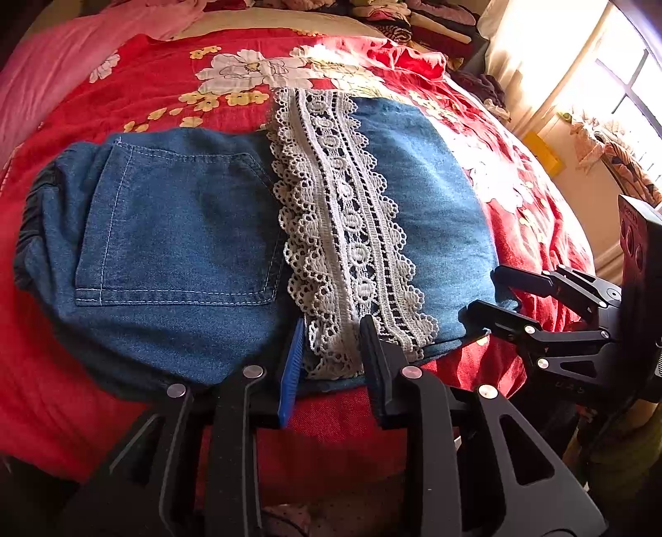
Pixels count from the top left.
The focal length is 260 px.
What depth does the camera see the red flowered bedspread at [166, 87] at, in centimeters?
about 19.9 cm
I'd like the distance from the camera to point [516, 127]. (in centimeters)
about 115.8 cm
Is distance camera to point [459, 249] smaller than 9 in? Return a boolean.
true
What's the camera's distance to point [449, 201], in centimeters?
about 18.2 cm
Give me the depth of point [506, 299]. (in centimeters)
about 17.3 cm
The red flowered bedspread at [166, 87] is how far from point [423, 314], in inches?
about 13.7 in
